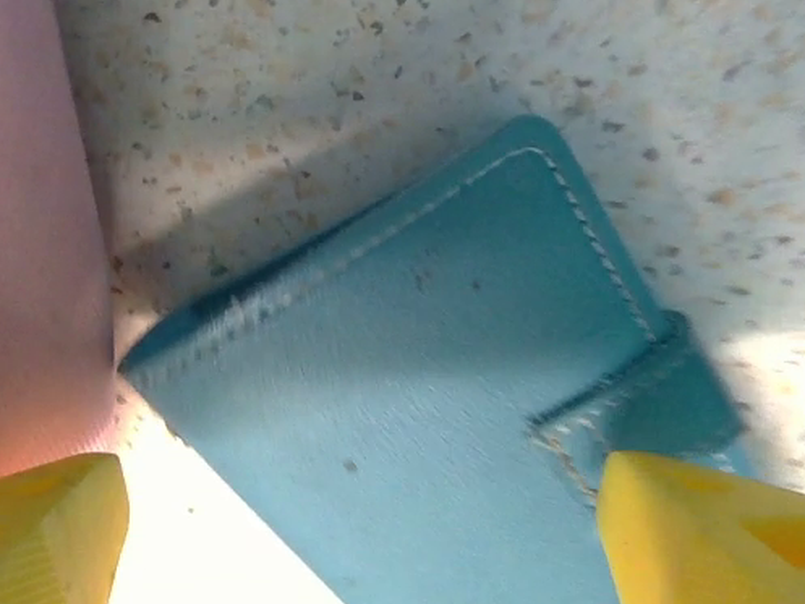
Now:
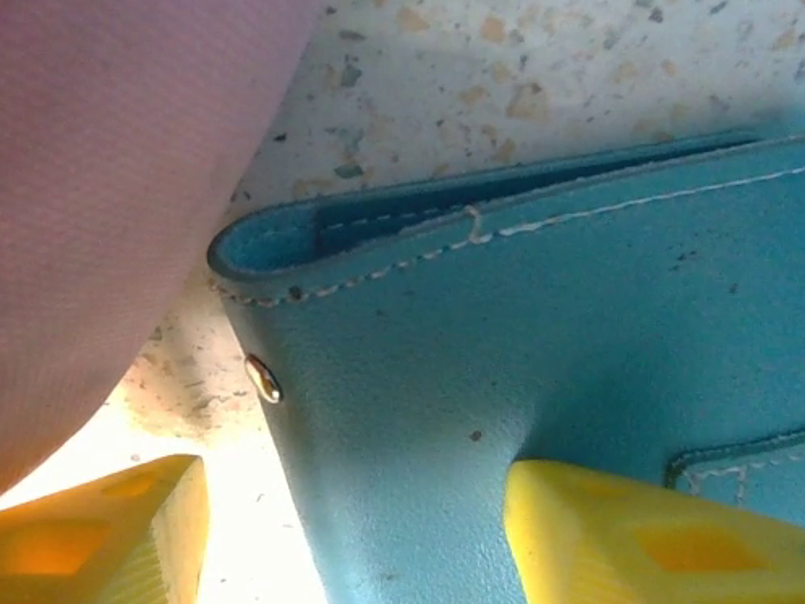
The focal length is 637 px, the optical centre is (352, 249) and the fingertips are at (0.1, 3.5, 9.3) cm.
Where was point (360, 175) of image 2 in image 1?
[226, 272]
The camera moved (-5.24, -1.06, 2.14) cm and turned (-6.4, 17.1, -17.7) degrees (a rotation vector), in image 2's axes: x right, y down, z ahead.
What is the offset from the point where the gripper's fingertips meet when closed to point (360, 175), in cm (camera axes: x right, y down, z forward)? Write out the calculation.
Match in image 1: (226, 272)
Lens distortion: small
With the camera's turn undone = (226, 272) rotated by (6.4, -17.1, 17.7) degrees = (21, 124)
Disparity in x = 21 - 360 = -339 px
Pixels from centre = 21 - 352 = -331 px
Depth = (focal length × move right - pixels from centre × move ahead) / disparity = (637 × (-5.24) - (-331) × 2.14) / (-339) = (-3337.88 - (-708.34)) / (-339) = -2629.54 / (-339) = 7.8 cm
Right of the camera = (x - centre x) × depth / focal length = (360 - 352) × 7.8 / 637 = 0.1 cm
Down from the camera = (y - centre y) × depth / focal length = (175 - 249) × 7.8 / 637 = -0.9 cm
Offset = (right, down, depth) - fingertips = (0.1, -0.9, 7.8) - (0.1, 3.5, 9.3) = (0.0, -4.4, -1.5) cm
Between the fingers? no
